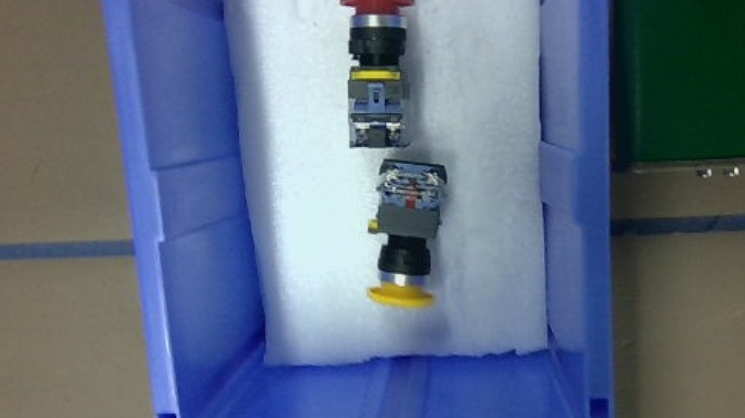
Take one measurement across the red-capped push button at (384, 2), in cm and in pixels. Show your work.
Real size ≈ 3.7 cm
Endpoints: (341, 2), (413, 2)
Apparent size = 413 − 341 = 72 px
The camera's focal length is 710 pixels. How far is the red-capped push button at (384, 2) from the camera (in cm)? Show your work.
Depth = focal length × real size / apparent size = 710 × 3.7 / 72 = 36.5 cm
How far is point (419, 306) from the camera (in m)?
0.403
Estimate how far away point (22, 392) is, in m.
0.477
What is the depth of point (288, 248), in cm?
42.0
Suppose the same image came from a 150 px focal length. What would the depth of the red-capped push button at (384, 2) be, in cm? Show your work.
Depth = focal length × real size / apparent size = 150 × 3.7 / 72 = 7.7 cm
